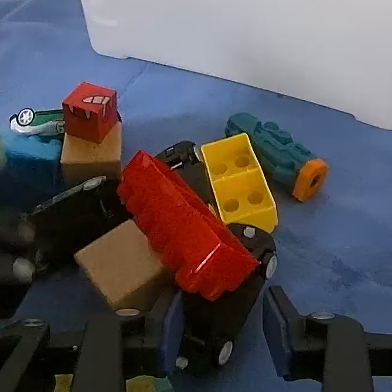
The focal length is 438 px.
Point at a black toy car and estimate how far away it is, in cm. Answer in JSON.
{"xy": [223, 319], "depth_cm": 14.5}
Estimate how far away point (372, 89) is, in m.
0.241
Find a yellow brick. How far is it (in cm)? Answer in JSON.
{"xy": [238, 179], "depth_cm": 20.0}
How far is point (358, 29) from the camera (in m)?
0.215
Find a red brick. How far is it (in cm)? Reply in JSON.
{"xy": [189, 238], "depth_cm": 15.2}
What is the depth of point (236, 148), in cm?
21.6
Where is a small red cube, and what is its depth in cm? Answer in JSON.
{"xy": [89, 110], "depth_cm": 19.5}
